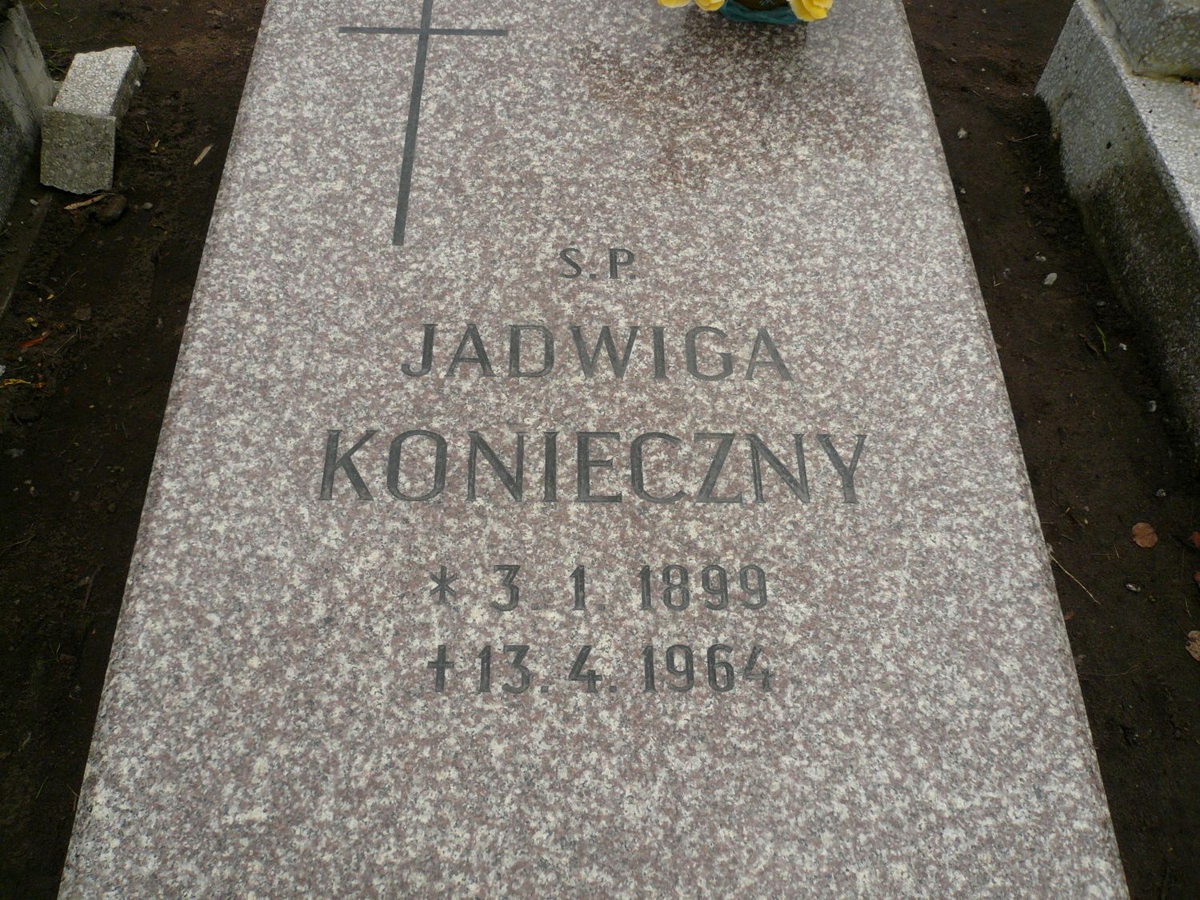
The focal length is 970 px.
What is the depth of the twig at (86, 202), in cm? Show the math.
Edge pixels: (64, 209), (108, 195)
Physical size ≈ 8.2 cm
Size in the image = √((108 - 64)² + (209 - 195)²) = 46 px
Distance = focal length × physical size / size in the image = 970 × 8.2 / 46 = 172.9 cm
